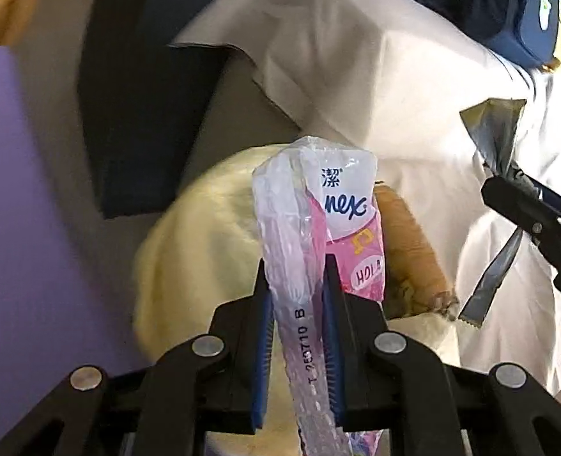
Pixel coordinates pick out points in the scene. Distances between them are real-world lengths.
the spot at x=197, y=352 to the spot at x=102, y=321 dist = 0.17 meters
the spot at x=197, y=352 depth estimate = 0.08 meters
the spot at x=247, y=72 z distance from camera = 0.57 meters
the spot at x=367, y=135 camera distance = 0.43 meters
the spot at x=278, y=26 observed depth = 0.48 meters
